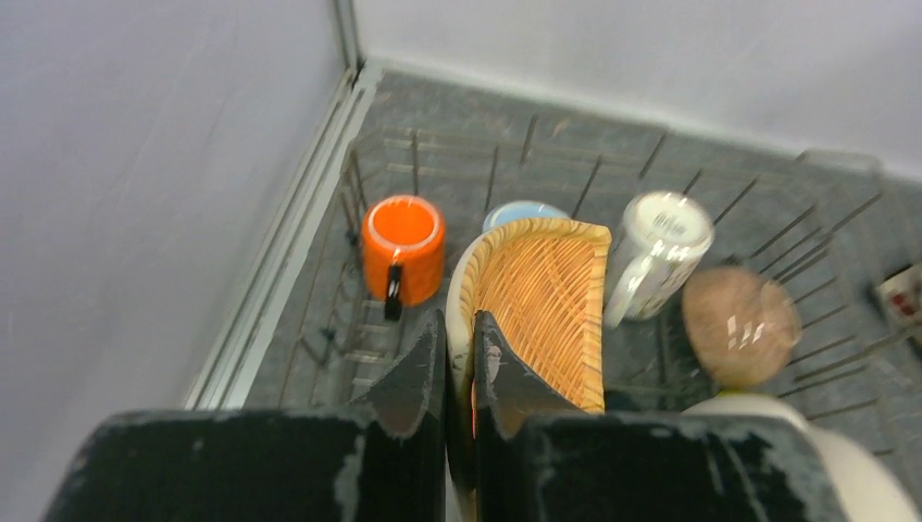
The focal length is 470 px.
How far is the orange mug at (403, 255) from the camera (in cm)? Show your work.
Real span ≈ 11.4 cm
Edge pixels: (403, 195), (403, 305)
Span in the image = 305 - 195 = 110 px
Depth = focal length × real span / span in the image = 470 × 11.4 / 110 = 48.7 cm
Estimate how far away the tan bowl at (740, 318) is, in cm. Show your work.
Real span ≈ 11.5 cm
Edge pixels: (728, 267), (757, 384)
Span in the image = √((757 - 728)² + (384 - 267)²) = 121 px
Depth = focal length × real span / span in the image = 470 × 11.5 / 121 = 44.7 cm
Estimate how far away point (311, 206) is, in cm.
62.9
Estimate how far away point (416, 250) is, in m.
0.448
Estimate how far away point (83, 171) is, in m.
0.340
